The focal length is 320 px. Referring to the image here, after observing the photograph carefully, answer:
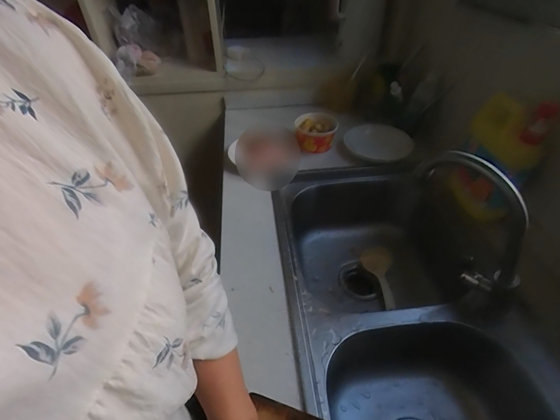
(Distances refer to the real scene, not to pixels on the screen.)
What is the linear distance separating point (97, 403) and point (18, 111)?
16.4 cm

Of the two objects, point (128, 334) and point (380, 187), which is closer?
point (128, 334)

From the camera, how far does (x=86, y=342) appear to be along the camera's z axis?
0.172 meters

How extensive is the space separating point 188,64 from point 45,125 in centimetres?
93.2

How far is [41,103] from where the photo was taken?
0.594ft

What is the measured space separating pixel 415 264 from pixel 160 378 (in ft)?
2.139

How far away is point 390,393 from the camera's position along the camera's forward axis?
57.4 cm

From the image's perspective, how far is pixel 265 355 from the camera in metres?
0.463

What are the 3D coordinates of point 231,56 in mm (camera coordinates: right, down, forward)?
(-161, -512, 1063)

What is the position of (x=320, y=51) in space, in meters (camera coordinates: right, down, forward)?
(0.148, -0.574, 1.162)

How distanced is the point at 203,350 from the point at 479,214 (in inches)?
23.32

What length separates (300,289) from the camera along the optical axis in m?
0.560

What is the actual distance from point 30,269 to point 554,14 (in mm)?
760

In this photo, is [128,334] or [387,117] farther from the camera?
[387,117]

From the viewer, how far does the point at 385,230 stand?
32.37 inches

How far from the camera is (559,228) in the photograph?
65.0 cm

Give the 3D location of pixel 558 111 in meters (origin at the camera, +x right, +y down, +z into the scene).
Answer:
(0.432, -0.152, 0.496)

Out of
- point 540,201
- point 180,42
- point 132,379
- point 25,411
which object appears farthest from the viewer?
point 180,42

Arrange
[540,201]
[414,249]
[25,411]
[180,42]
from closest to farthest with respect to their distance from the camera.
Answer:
[25,411] → [540,201] → [414,249] → [180,42]

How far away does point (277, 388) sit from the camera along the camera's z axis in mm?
428

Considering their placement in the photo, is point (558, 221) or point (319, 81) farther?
point (319, 81)

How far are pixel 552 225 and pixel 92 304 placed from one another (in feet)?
2.686

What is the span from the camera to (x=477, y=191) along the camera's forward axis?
0.632 meters
